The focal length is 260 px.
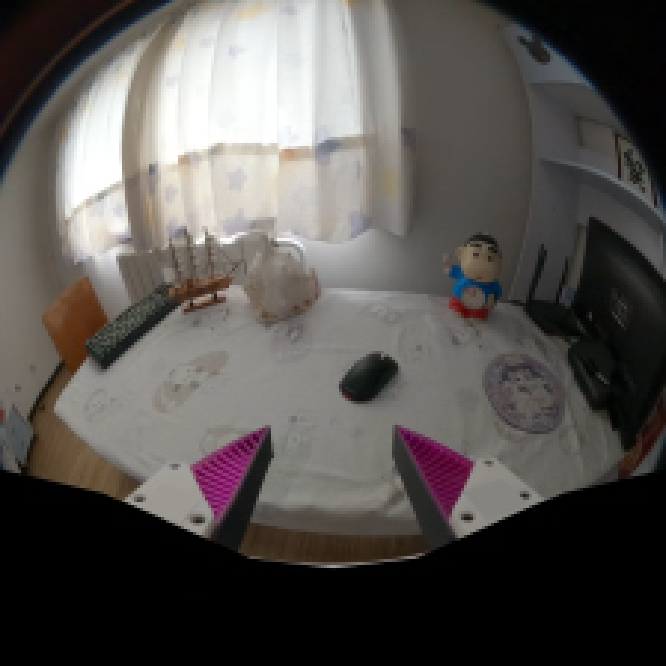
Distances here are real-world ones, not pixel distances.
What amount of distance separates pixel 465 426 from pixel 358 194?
675 mm

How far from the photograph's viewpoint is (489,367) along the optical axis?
0.483 meters

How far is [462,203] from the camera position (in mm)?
751

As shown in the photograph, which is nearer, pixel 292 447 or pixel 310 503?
pixel 310 503

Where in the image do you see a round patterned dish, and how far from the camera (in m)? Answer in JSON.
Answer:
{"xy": [524, 390], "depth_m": 0.418}

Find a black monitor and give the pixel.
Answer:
(619,313)

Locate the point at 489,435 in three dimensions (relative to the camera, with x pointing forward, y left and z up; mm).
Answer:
(356, -263, -175)

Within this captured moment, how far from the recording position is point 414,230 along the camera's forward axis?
2.767 ft

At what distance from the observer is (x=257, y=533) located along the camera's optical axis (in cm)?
81.8

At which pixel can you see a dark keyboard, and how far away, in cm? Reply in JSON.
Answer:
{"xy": [132, 325], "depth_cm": 52.6}

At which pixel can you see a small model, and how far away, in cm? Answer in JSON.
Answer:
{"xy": [194, 275], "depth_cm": 61.0}

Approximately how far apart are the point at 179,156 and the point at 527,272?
1.367m

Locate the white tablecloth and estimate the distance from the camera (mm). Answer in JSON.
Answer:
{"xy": [298, 417], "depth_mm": 404}

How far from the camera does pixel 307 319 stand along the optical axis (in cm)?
62.8

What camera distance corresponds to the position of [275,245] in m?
0.875

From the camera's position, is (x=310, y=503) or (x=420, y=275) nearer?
(x=310, y=503)

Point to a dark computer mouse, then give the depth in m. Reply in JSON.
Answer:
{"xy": [370, 376], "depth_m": 0.440}

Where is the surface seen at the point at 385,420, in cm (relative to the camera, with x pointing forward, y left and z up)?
(39.9, -8.3, -14.3)

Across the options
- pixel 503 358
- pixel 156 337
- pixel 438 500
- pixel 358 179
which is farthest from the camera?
pixel 358 179

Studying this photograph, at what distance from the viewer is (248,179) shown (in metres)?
0.752

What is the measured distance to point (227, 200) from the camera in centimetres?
75.2

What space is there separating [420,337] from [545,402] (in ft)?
1.094

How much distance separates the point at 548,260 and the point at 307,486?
3.635ft
